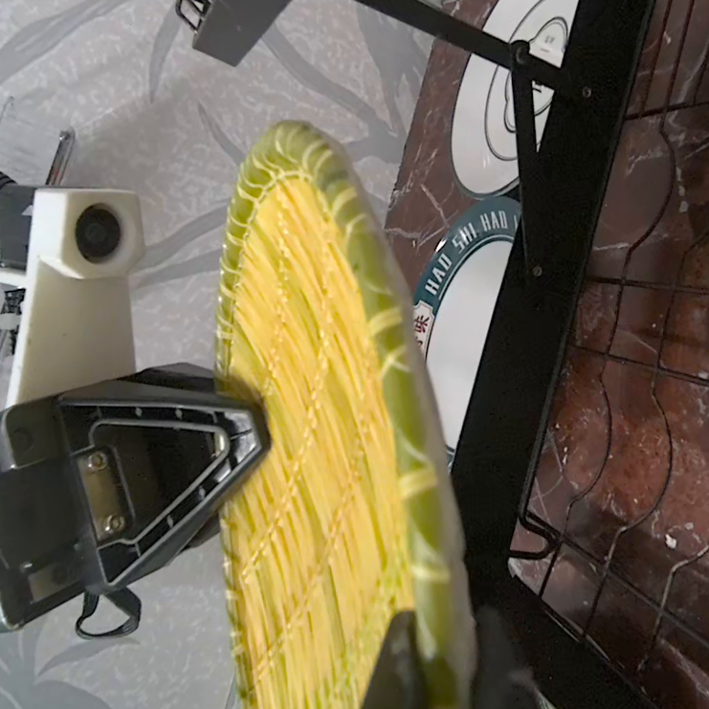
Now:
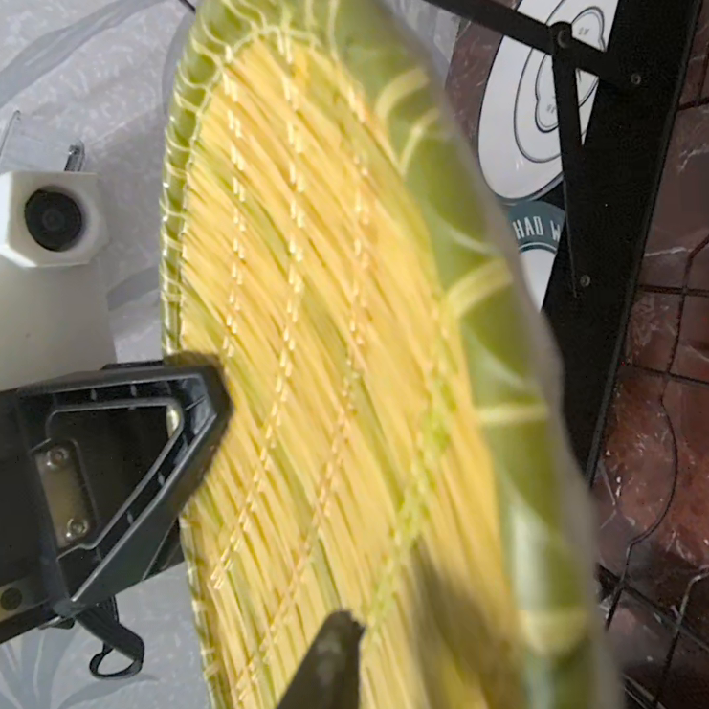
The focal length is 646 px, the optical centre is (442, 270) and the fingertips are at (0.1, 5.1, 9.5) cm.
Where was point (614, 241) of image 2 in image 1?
[565, 237]
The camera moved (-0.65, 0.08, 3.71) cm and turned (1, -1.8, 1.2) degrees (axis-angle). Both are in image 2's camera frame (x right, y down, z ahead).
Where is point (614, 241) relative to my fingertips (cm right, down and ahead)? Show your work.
Match in image 1: (565, 237)
Lens distortion: small
Without the rotation = (565, 237) rotated by (-1, 1.8, -1.2) degrees = (585, 245)
Parallax in x = 585 - 614 = -29 px
Pixels from centre = 585 - 442 = 143 px
Depth = (focal length · move right - pixels from centre · move ahead) / parallax = (646 · (-0.65) - 143 · 3.71) / (-29) = (-419.9 - 530.53) / (-29) = -950.43 / (-29) = 32.8 cm
Right of the camera = (x - centre x) · depth / focal length = (614 - 442) · 32.8 / 646 = 8.7 cm
Down from the camera = (y - centre y) · depth / focal length = (241 - 270) · 32.8 / 646 = -1.5 cm
From the fingertips = (right, down, depth) - fingertips = (8.7, -1.5, 32.8) - (0.1, 5.1, 9.5) = (8.6, -6.6, 23.3) cm
If I closed now, would that point be between the fingertips? no
